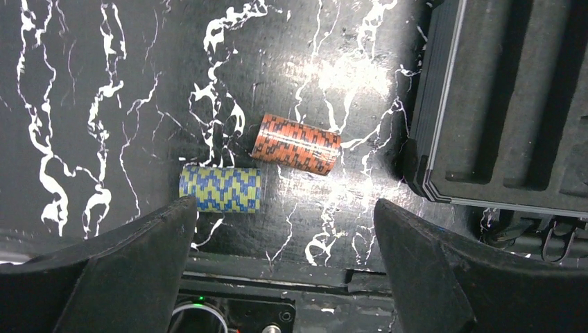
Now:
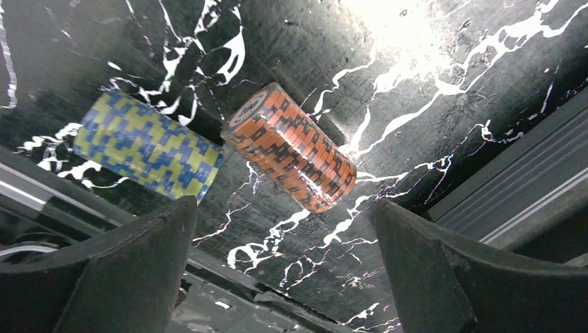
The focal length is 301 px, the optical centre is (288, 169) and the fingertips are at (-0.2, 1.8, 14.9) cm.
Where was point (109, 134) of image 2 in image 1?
[194, 184]
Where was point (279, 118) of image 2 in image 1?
[273, 125]
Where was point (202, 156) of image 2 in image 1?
[247, 173]
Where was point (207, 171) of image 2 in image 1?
[254, 179]
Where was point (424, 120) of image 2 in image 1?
[363, 88]
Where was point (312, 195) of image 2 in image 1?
[320, 163]
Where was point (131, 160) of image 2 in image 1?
[211, 193]
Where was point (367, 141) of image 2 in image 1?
[340, 119]
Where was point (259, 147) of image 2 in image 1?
[272, 145]
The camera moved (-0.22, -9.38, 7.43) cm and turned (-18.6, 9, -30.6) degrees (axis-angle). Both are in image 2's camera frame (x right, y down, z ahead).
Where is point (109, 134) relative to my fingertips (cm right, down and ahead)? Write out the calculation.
Match in image 1: (194, 184)
Lens distortion: small
Corrected for the turn = (194, 184) rotated by (18.6, -9, 30.6) degrees = (167, 15)
Parallax in y = 15 - 134 = -119 px
Pixels from centre = 15 - 169 = -154 px
Depth = (focal length × move down - pixels from centre × move ahead) / parallax = (301 × (-9.38) - (-154) × 7.43) / (-119) = (-2823.38 - (-1144.22)) / (-119) = -1679.16 / (-119) = 14.1 cm
Right of the camera = (x - centre x) × depth / focal length = (109 - 288) × 14.1 / 301 = -8.4 cm
Down from the camera = (y - centre y) × depth / focal length = (134 - 169) × 14.1 / 301 = -1.6 cm
From the fingertips = (right, down, depth) - fingertips = (-8.4, -1.6, 14.1) - (-0.2, 1.8, 14.9) = (-8.2, -3.4, -0.8) cm
If I closed now, would that point be between the fingertips? no
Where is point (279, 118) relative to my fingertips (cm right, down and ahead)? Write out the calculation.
Match in image 1: (273, 125)
Lens distortion: small
Corrected for the turn = (273, 125) rotated by (18.6, -9, 30.6) degrees = (278, 4)
Parallax in y = 4 - 118 = -114 px
Pixels from centre = 4 - 169 = -165 px
Depth = (focal length × move down - pixels from centre × move ahead) / parallax = (301 × (-9.38) - (-165) × 7.43) / (-114) = (-2823.38 - (-1225.95)) / (-114) = -1597.43 / (-114) = 14.0 cm
Right of the camera = (x - centre x) × depth / focal length = (279 - 288) × 14.0 / 301 = -0.4 cm
Down from the camera = (y - centre y) × depth / focal length = (118 - 169) × 14.0 / 301 = -2.4 cm
From the fingertips = (right, down, depth) - fingertips = (-0.4, -2.4, 14.0) - (-0.2, 1.8, 14.9) = (-0.2, -4.2, -0.9) cm
If I closed now, would that point be between the fingertips? no
